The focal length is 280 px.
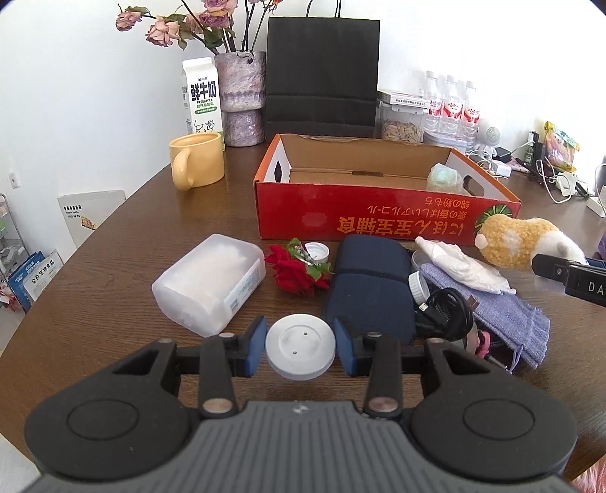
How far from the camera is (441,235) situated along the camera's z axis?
0.308 meters

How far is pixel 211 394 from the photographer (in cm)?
6.3

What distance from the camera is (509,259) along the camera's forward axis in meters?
0.223

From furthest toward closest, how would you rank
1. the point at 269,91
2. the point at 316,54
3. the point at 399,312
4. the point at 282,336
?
1. the point at 269,91
2. the point at 316,54
3. the point at 399,312
4. the point at 282,336

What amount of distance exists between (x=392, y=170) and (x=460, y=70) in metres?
0.451

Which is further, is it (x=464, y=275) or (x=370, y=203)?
(x=370, y=203)

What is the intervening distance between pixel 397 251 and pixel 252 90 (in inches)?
20.65

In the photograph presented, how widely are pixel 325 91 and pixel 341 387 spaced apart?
1.966 feet

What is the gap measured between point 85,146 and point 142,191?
64.6 cm

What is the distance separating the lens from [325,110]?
1.936 ft

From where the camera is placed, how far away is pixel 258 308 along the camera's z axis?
23.9cm

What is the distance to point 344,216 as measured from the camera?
29.8 centimetres

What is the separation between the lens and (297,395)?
175 millimetres

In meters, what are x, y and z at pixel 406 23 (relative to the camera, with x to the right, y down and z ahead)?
(0.273, -0.599, 0.518)

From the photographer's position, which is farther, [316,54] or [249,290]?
[316,54]

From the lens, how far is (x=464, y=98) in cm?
59.4

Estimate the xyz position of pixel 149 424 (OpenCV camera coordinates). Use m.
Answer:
(-0.033, 0.037, 0.047)

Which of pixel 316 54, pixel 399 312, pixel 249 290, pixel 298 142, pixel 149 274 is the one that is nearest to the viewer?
pixel 399 312

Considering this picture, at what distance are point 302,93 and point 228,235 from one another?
16.81 inches

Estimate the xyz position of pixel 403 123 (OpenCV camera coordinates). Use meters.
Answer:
(0.241, -0.308, 0.589)

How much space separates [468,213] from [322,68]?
18.35 inches

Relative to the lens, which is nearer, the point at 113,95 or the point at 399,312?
the point at 399,312

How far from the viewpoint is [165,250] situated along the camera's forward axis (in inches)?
12.10
